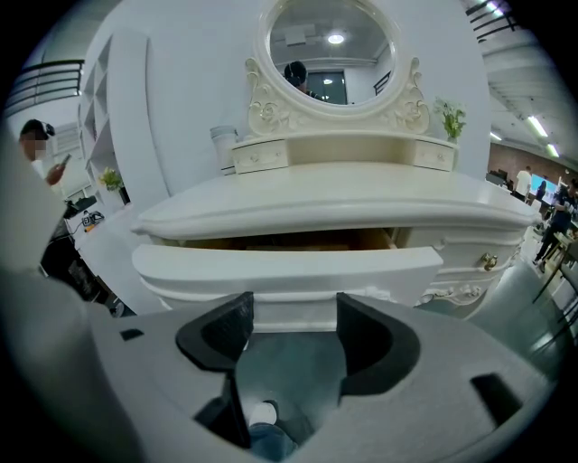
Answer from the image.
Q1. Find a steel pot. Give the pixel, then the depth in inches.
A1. I don't see any steel pot in this image.

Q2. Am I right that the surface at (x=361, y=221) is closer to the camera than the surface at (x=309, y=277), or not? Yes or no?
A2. No.

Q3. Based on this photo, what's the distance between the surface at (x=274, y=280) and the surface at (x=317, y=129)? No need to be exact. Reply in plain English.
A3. The vector from the surface at (x=274, y=280) to the surface at (x=317, y=129) has a length of 19 inches.

